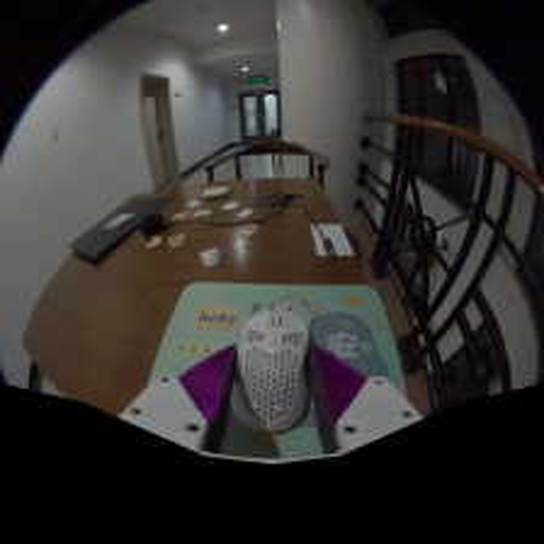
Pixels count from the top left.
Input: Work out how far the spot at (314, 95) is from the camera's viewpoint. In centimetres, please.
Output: 115.1 cm
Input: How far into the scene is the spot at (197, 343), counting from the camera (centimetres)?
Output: 23.3 cm
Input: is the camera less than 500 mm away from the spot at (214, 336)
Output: yes
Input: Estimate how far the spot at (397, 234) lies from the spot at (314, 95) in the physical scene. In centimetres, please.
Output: 117.6 cm
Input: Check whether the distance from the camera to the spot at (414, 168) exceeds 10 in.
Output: yes
